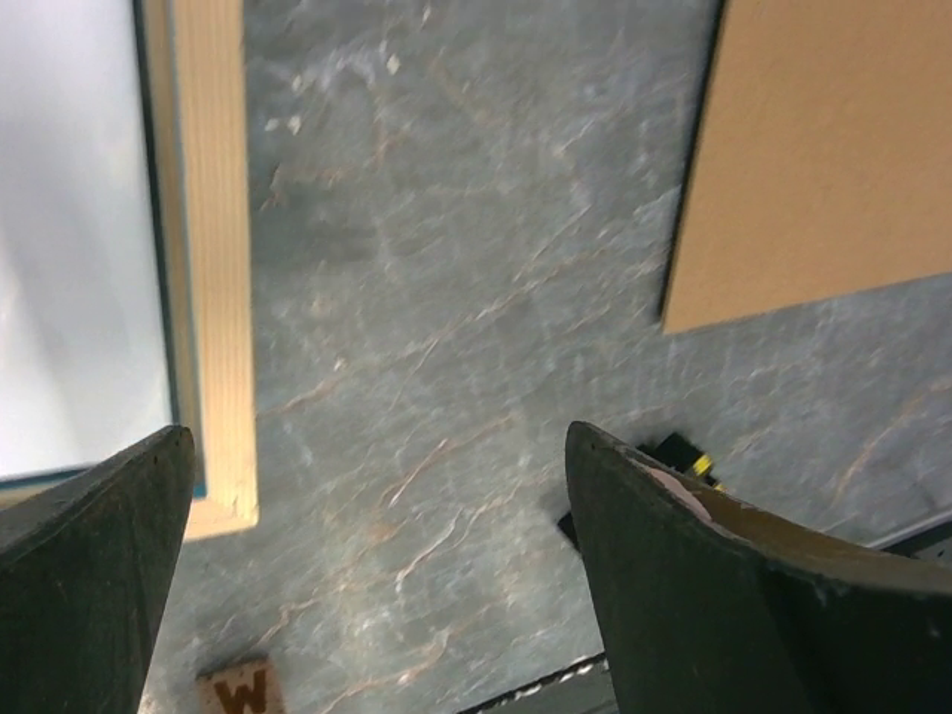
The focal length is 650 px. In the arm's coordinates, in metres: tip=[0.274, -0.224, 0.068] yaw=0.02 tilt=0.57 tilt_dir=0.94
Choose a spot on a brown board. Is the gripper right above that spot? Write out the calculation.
Brown board: pixel (845, 189)
Spot straight below the gripper: (306, 342)
Gap right in the picture ≈ 0.225 m
Gap up in the picture ≈ 0.034 m
Picture right, in the arm's axes = (cos(yaw), sin(yaw)) = (cos(0.02), sin(0.02)) = (1.000, 0.020)
Picture up, in the arm's axes = (-sin(yaw), cos(yaw)) = (-0.020, 1.000)
Move = gap right × picture right + gap up × picture up = 0.225 × (1.000, 0.020) + 0.034 × (-0.020, 1.000) = (0.224, 0.039) m
New position = tip + move = (0.274, -0.224) + (0.224, 0.039) = (0.498, -0.185) m
Length of the move = √(0.224² + 0.039²) = 0.227 m
Lined up (within 0.02 m)? 0.227 ≥ 0.02, so no
